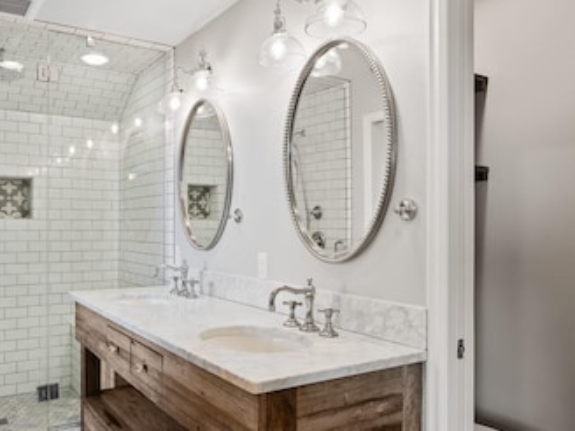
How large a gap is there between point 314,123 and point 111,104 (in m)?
2.03

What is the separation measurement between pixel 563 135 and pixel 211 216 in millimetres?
1630

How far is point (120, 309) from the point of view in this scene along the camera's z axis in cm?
225

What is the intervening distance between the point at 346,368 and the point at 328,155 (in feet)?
2.83

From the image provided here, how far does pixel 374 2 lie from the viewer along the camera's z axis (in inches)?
71.5

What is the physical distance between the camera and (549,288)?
2.26 meters

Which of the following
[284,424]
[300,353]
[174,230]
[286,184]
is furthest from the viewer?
[174,230]

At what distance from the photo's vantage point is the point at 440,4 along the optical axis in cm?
160

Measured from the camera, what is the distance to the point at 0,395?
3206mm

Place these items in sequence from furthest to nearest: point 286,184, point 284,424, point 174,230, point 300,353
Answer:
point 174,230 > point 286,184 > point 300,353 > point 284,424

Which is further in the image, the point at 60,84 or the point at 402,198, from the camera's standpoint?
the point at 60,84

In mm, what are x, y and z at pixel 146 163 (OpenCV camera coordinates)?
(-966, -347, 3335)

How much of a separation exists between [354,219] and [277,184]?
1.63 feet

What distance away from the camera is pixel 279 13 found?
2.04m

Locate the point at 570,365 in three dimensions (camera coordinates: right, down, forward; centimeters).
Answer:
(114, 62, 218)

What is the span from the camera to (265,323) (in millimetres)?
1992

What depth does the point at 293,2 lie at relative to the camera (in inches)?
85.1

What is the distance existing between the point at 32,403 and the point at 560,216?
3188mm

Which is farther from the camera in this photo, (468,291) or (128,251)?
(128,251)

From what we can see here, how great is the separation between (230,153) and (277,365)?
1369mm

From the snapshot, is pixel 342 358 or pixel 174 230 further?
pixel 174 230

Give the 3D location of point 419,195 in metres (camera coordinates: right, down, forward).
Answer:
(0.40, -0.06, 1.64)

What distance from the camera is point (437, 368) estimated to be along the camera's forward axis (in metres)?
1.57
